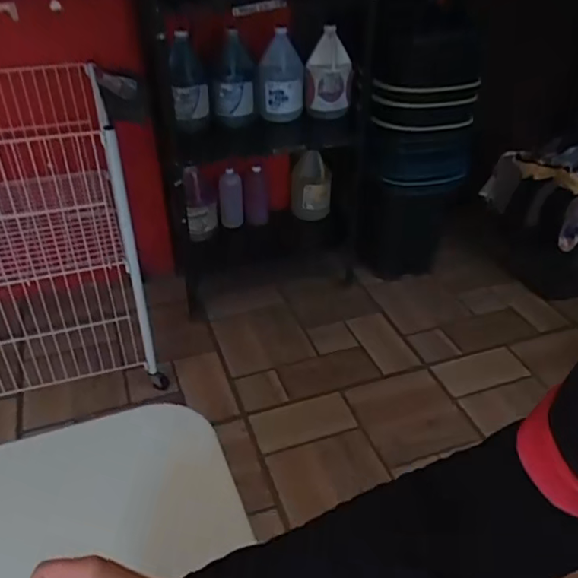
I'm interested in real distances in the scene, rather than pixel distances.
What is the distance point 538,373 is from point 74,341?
4.848 feet

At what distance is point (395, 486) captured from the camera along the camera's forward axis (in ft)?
1.214

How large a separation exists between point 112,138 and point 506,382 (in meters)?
1.354

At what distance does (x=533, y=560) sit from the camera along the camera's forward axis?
325 millimetres

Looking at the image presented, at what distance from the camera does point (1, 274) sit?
1.303 m

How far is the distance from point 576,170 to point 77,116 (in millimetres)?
1674

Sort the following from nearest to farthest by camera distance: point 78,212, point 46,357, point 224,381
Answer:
point 78,212 < point 46,357 < point 224,381

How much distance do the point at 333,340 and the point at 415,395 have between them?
1.275 feet

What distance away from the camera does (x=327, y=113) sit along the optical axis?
181.6 centimetres

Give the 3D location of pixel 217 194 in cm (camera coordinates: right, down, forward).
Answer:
(-24.3, -32.0, 187.0)

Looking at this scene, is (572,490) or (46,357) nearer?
(572,490)

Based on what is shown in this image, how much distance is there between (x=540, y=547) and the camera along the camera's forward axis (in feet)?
1.058

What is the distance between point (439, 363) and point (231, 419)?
27.60 inches

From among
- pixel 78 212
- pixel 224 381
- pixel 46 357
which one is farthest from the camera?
pixel 224 381

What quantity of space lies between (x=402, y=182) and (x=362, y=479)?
3.373 feet

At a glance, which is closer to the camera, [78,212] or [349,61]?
[78,212]

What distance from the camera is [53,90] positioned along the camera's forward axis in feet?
5.321

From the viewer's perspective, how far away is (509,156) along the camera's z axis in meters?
2.279

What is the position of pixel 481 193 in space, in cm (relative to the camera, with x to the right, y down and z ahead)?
(76.2, -37.9, 219.7)

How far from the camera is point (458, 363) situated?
1.810 m

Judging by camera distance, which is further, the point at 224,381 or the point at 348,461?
the point at 224,381

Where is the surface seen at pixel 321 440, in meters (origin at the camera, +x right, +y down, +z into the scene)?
(0.088, 0.412, 1.505)

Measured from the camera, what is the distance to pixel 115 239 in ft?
4.542
